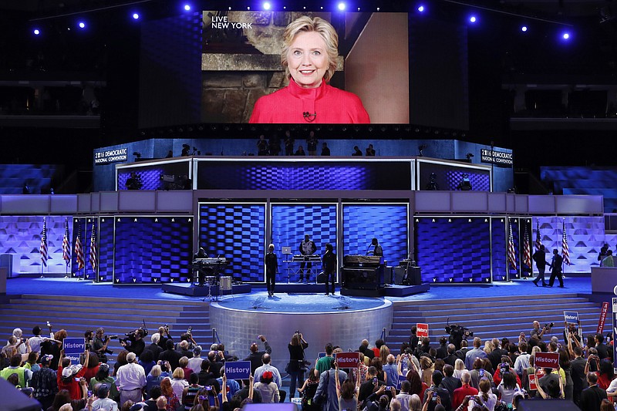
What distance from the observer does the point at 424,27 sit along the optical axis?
92.3 feet

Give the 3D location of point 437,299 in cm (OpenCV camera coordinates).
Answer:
(377, 275, 1845)

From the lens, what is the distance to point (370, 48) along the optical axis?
27562mm

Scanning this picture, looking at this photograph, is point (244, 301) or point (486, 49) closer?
point (244, 301)

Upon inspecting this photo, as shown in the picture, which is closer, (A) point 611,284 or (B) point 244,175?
(A) point 611,284

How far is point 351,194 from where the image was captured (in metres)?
22.9

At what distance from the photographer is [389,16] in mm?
27766

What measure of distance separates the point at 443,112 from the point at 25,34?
2346 cm

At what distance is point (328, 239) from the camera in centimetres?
2288

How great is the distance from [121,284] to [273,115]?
960cm

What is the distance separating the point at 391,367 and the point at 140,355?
4.25 metres

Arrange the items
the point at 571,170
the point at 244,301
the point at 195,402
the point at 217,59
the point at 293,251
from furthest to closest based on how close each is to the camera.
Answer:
the point at 571,170, the point at 217,59, the point at 293,251, the point at 244,301, the point at 195,402

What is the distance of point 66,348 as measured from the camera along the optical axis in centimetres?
996

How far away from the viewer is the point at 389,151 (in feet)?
94.2

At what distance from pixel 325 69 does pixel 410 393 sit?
67.9 ft

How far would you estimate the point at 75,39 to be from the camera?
113ft

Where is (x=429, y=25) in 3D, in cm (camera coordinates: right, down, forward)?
(544, -808, 2831)

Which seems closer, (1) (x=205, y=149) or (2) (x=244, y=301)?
(2) (x=244, y=301)

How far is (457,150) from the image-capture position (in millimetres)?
29406

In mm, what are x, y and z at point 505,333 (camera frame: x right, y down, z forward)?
(5253, 3413, 16859)

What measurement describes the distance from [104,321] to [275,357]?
524 cm

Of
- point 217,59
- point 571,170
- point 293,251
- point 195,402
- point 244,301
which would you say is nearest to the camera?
point 195,402

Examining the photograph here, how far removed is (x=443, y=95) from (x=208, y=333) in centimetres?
1687
